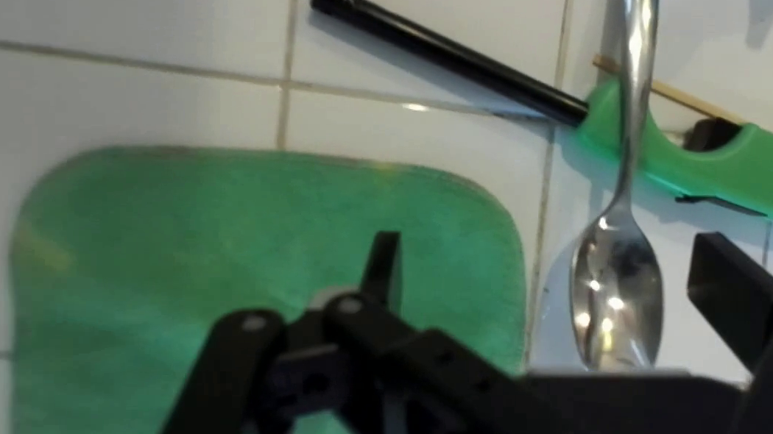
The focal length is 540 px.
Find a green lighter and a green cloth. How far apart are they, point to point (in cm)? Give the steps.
Green lighter: pixel (768, 174), depth ≈ 22.9 cm
Green cloth: pixel (230, 240), depth ≈ 20.9 cm
Gap in the image plane ≈ 22.1 cm
Depth gap = 22.9 - 20.9 = 2.0 cm
Distance = √(gap in the image plane² + depth gap²) = √(22.1² + 2.0²) = 22.2 cm
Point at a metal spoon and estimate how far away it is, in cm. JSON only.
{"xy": [617, 284], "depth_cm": 22.6}
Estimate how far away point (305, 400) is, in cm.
11.5
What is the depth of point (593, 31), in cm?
23.2
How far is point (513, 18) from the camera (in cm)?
22.6
